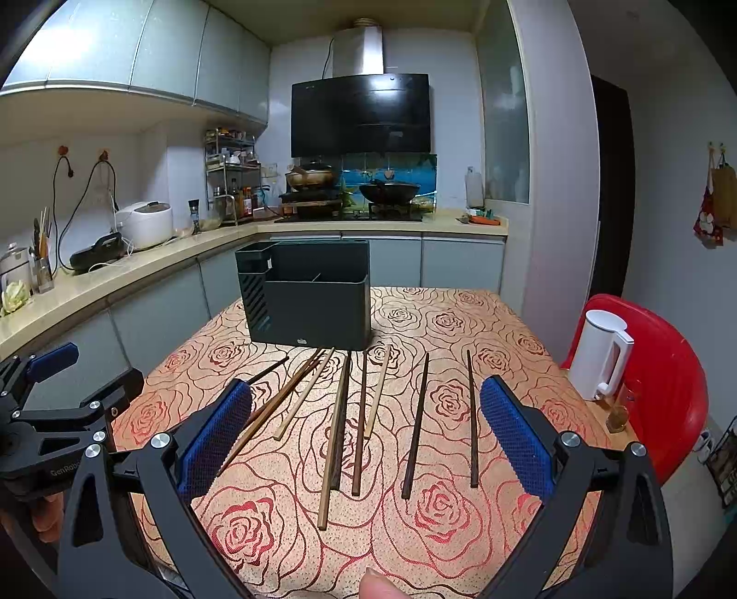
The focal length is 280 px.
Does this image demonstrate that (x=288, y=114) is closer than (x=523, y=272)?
No

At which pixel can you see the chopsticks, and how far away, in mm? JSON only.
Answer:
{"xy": [341, 424], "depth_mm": 296}

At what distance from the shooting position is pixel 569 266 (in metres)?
0.871

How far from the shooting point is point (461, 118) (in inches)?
55.84

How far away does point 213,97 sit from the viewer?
1016mm

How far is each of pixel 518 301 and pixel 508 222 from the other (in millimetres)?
363

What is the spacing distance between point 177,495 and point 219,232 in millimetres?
1324

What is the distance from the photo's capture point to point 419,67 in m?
1.321

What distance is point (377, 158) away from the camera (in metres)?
1.608

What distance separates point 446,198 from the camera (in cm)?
163.8

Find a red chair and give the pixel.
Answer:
(667, 378)

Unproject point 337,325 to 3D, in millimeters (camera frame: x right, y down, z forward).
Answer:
(-44, 36, 435)

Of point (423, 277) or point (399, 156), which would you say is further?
point (399, 156)

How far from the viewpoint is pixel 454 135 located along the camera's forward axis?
1.469m

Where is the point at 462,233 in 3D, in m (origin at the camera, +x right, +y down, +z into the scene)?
(0.426, -0.304, 1.175)

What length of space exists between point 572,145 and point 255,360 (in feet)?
3.845

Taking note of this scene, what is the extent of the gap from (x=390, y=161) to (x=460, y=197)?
19.19 inches

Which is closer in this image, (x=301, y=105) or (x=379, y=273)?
(x=379, y=273)

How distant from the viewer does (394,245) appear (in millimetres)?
1245

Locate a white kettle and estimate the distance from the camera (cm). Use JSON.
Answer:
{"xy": [598, 355], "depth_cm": 53.9}
